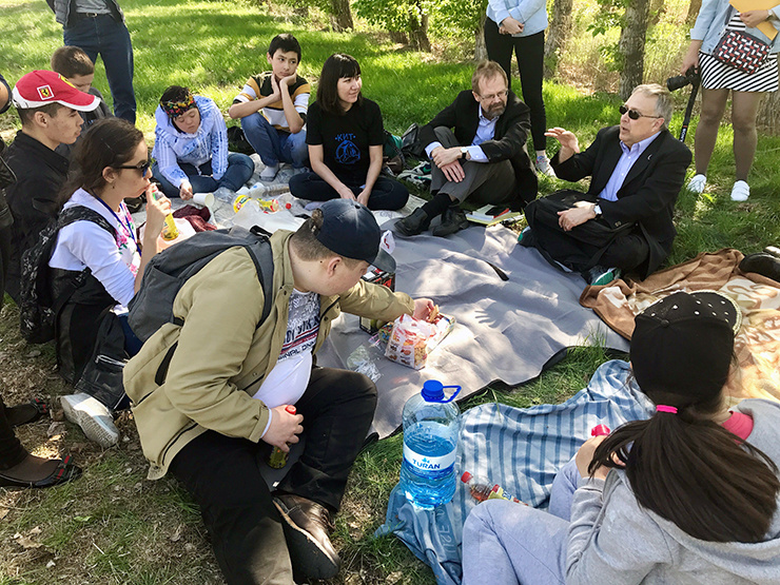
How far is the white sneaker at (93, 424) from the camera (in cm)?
288.7
